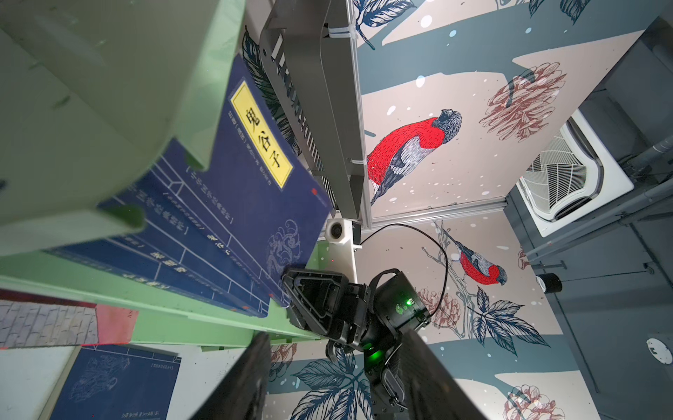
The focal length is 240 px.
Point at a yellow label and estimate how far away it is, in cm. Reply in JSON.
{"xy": [270, 151], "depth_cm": 20.1}
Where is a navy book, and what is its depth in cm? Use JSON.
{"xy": [120, 382], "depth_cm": 34.7}
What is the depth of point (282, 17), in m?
0.23
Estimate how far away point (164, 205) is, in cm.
12.4
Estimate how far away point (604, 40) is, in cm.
42.4
